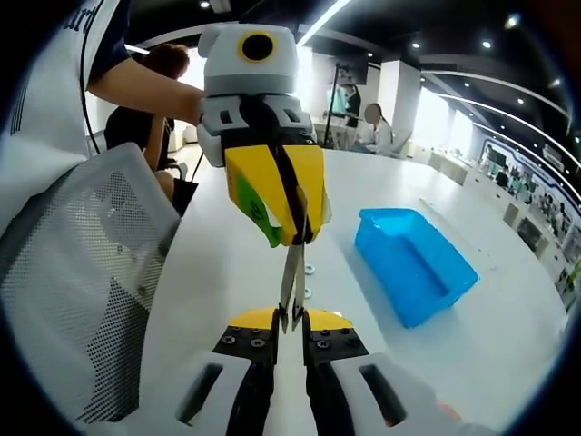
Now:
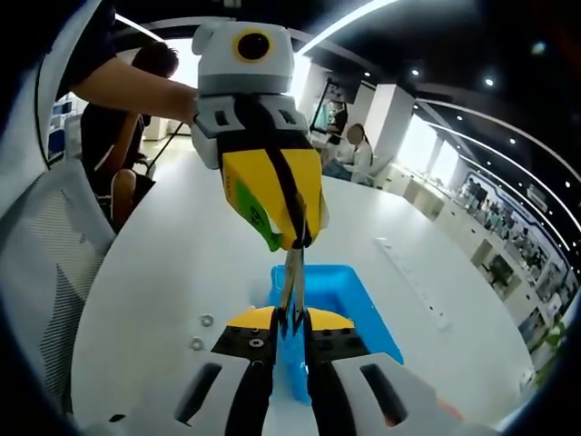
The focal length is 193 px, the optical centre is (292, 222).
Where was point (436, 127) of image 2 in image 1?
[446, 97]
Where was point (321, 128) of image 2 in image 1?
[339, 112]
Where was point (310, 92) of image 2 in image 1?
[322, 79]
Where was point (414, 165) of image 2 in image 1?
[432, 139]
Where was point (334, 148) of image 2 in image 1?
[353, 131]
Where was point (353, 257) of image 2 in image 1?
hidden
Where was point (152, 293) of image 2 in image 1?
[244, 257]
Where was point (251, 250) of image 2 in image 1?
hidden
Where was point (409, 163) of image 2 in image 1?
[427, 137]
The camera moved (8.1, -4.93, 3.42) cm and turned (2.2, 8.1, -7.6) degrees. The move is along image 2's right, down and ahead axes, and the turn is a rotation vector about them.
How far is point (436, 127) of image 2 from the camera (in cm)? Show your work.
In image 1: (446, 97)
Lens distortion: too large to triangulate
Depth by eye ≈ 352.2 cm
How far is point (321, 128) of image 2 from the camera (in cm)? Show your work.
In image 1: (339, 112)
Lens distortion: too large to triangulate
Depth by eye ≈ 179.6 cm
